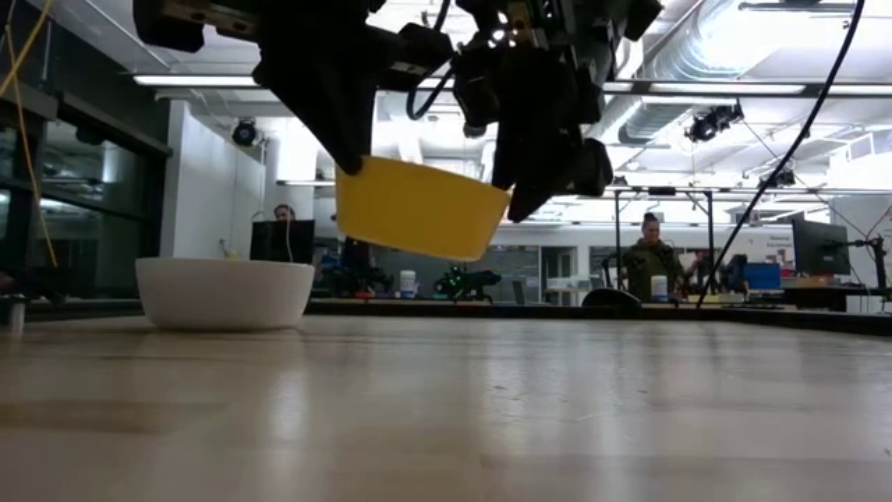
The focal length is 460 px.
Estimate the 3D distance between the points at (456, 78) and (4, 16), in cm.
38.5
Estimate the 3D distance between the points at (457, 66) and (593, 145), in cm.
12.2
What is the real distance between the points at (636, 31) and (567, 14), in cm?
16.4
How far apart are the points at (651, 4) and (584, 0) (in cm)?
6.5
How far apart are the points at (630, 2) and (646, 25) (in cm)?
3.3
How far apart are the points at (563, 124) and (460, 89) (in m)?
0.083
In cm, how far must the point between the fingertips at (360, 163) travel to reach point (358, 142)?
1.2
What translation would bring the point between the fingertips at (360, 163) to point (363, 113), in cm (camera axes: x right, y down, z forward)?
0.2, -2.9, 0.0
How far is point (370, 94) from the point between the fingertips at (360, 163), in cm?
4.2
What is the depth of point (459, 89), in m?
0.350
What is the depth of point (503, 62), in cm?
33.2
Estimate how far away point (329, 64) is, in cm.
24.6
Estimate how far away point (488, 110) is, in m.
0.365
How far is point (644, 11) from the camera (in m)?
0.357
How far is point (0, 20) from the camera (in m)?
0.379
